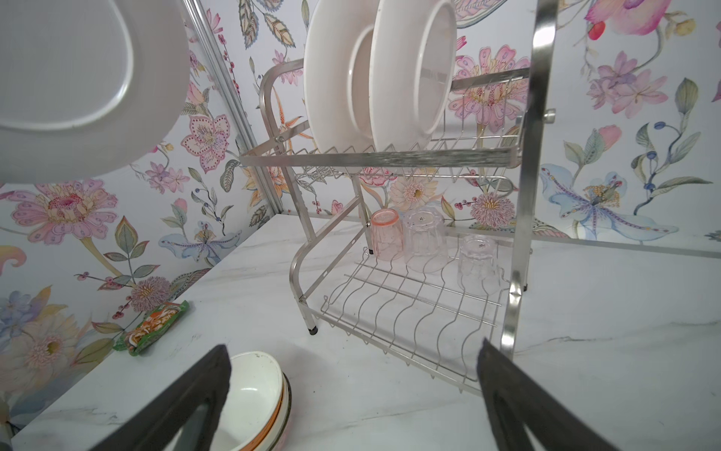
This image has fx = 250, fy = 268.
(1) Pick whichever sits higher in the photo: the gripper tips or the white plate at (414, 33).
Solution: In the photo, the white plate at (414, 33) appears higher than the gripper tips.
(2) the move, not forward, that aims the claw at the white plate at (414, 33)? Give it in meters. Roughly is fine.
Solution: 0.05 meters right and 0.12 meters up in the tool frame.
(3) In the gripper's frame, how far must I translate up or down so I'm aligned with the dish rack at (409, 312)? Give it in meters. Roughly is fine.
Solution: The TCP, moving up or down in the gripper's frame to center on the dish rack at (409, 312), needs to go 0.27 meters down.
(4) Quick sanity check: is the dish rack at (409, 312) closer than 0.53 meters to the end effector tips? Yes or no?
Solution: yes
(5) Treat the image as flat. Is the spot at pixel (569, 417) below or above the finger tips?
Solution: In the image, the spot at pixel (569, 417) is below the finger tips.
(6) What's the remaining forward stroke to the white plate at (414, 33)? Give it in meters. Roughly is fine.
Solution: Looks like 0.17 meters.
